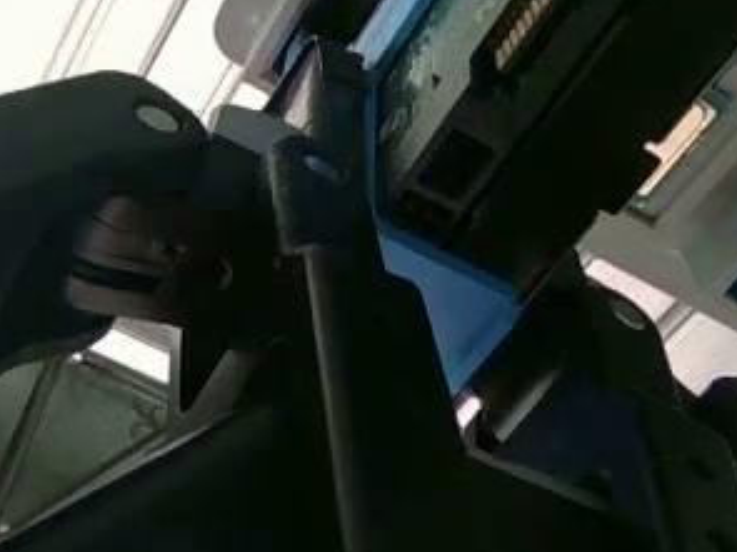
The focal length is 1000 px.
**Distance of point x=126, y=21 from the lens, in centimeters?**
26.3cm

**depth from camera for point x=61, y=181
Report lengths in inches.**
3.6in

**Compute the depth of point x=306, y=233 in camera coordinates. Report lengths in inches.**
4.0in

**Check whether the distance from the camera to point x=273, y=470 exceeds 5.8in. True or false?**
False

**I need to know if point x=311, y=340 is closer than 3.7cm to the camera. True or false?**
False

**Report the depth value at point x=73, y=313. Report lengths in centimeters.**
10.3cm

